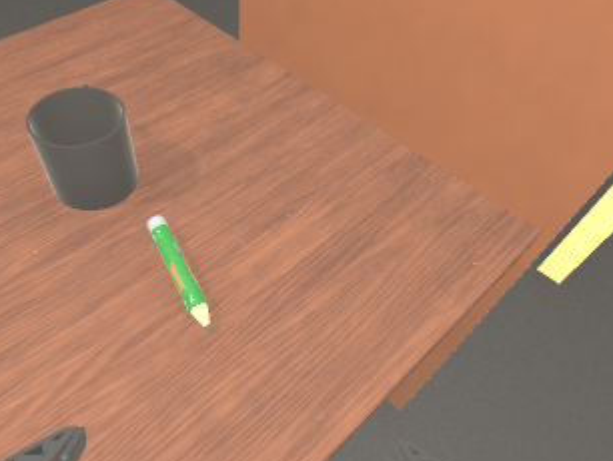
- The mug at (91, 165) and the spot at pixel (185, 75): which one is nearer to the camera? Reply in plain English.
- The mug at (91, 165) sits closer.
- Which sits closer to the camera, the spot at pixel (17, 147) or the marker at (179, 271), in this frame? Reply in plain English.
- The marker at (179, 271) is nearer the lens.
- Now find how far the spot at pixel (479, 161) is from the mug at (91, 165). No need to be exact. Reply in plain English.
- Looks like 572 millimetres.
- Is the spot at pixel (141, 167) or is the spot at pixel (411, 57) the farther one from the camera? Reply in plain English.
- The spot at pixel (411, 57) lies farther out.
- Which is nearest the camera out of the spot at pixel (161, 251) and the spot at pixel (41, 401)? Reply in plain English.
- Should be the spot at pixel (41, 401).
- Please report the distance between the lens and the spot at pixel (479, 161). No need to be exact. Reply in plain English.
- It's 769 millimetres away.
